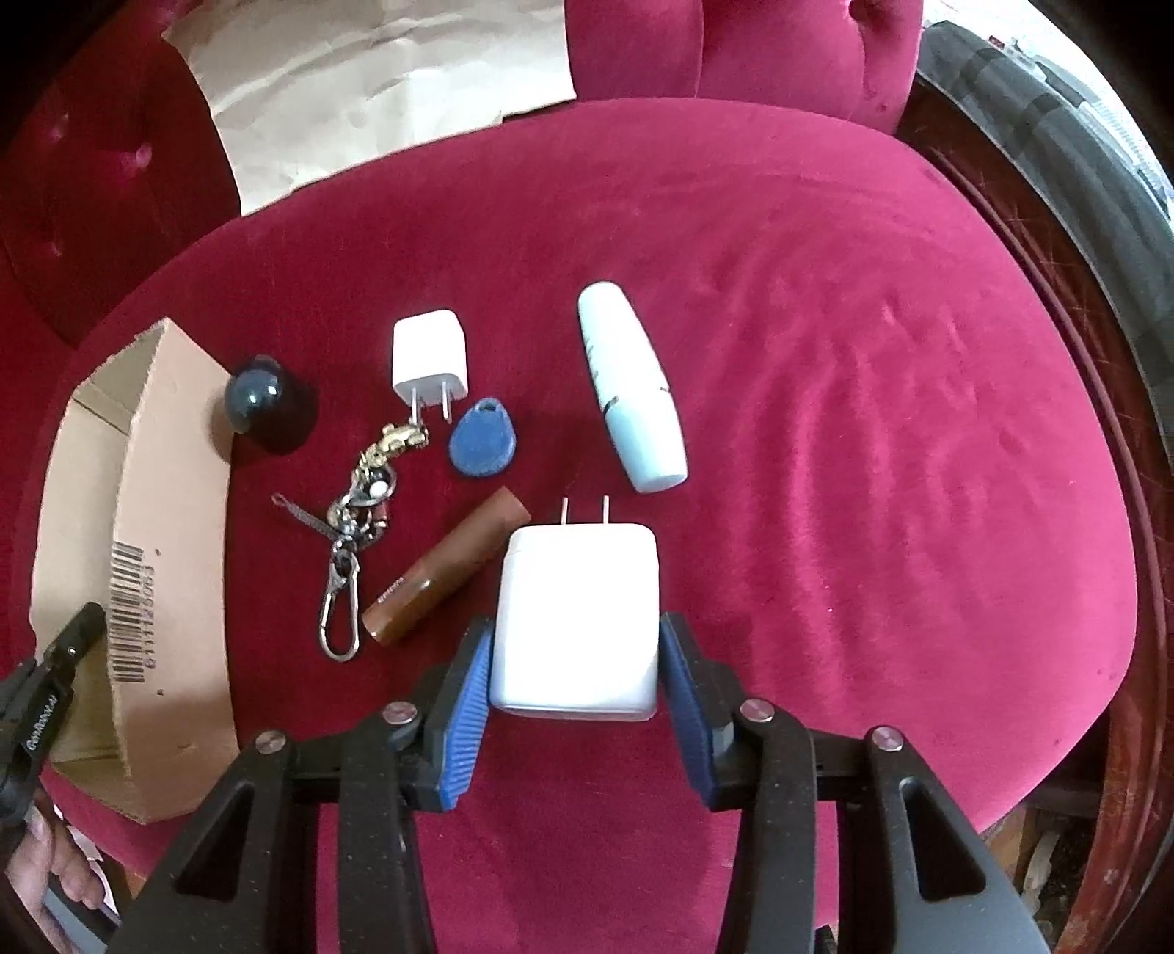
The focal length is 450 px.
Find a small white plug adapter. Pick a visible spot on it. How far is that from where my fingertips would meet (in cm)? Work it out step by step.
Where the fingertips would meet: pixel (583, 633), depth ≈ 12.9 cm
Small white plug adapter: pixel (577, 634), depth ≈ 10.1 cm
Forward = object depth − fingertip depth = 10.1 − 12.9 = -2.8 cm
Right of the fingertips ≈ -0.2 cm
Down from the fingertips ≈ -0.8 cm
Straight-line distance = √(forward² + right² + down²) = √((-2.8)² + (-0.2)² + (-0.8)²) = 2.9 cm
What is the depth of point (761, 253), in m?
0.20
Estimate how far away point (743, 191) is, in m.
0.21
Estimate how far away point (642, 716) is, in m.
0.10
